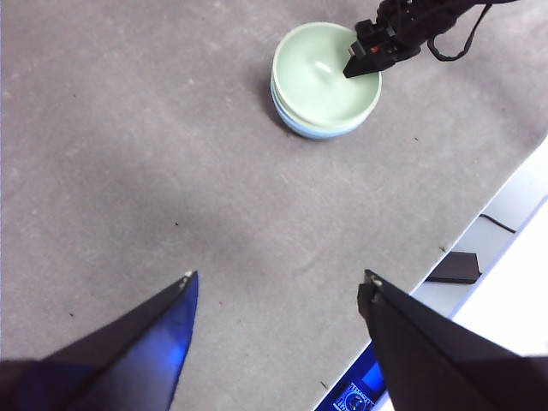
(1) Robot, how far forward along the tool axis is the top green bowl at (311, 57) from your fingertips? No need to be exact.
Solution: 44 cm.
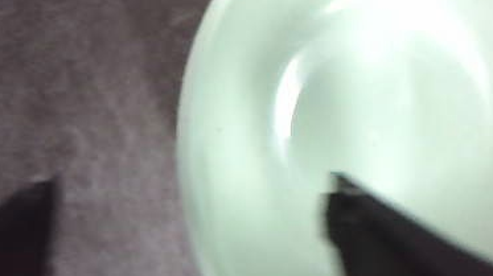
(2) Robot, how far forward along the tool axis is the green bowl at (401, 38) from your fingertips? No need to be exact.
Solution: 7 cm.
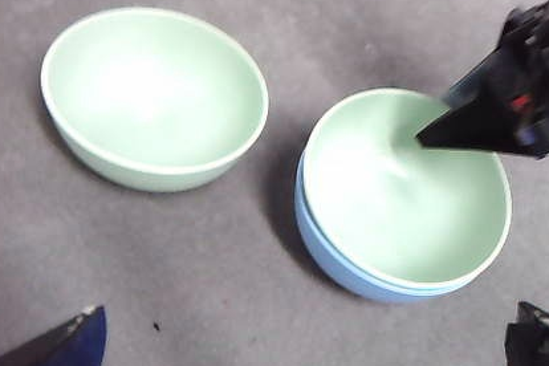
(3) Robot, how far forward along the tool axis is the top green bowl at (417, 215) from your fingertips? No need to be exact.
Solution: 29 cm.
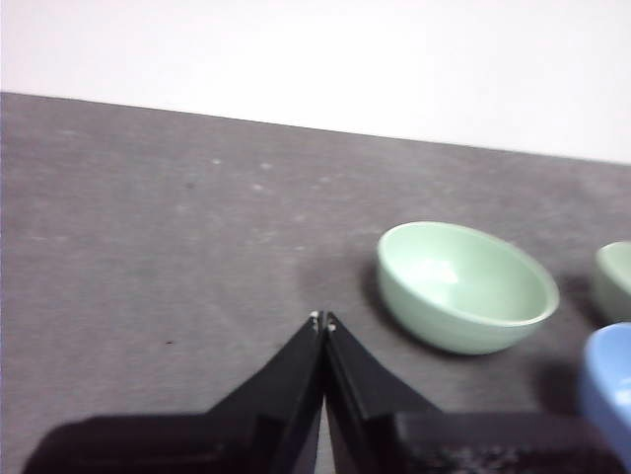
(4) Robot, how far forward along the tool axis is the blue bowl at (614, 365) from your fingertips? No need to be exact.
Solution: 16 cm.
